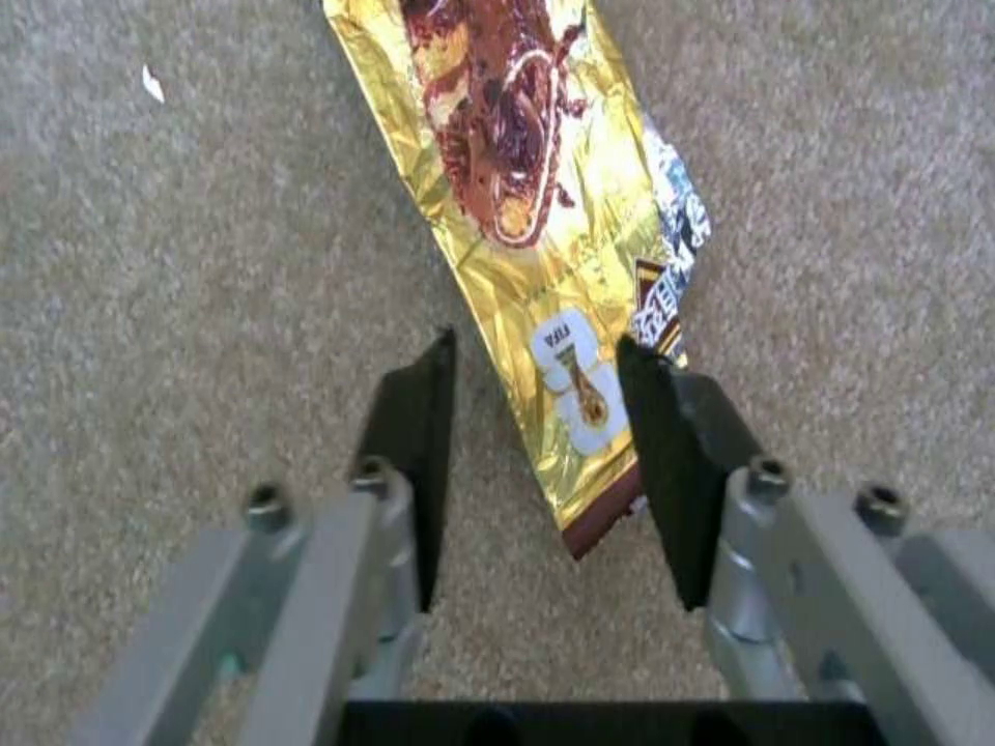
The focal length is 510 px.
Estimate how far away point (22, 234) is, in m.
0.150
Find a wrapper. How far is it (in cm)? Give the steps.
Location: (568, 219)
Edge pixels: (455, 276), (685, 172)
Span in pixels = √((685 − 455)² + (276 − 172)²) = 252 px
True span ≈ 7.1 cm
Distance from the camera = focal length × true span ÷ span in pixels = 510 × 7.1 ÷ 252 = 14.4 cm
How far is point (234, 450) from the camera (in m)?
0.152
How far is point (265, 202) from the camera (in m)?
0.154
